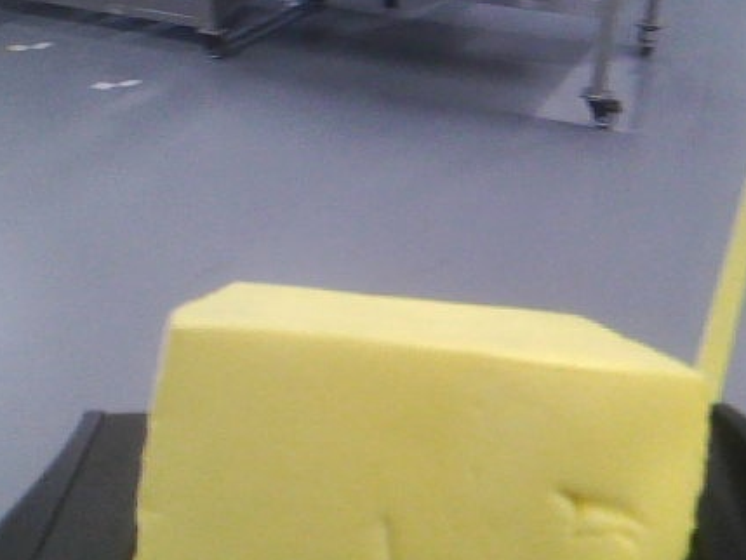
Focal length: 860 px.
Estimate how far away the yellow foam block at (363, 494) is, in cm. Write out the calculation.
Physical size ≈ 5.7 cm
Opposite edges: (141, 474), (695, 525)
Size in the image = √((695 - 141)² + (525 - 474)²) = 556 px
Depth = focal length × physical size / size in the image = 860 × 5.7 / 556 = 8.8 cm
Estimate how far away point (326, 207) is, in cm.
223.1
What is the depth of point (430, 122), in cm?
267.5
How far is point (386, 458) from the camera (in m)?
0.086
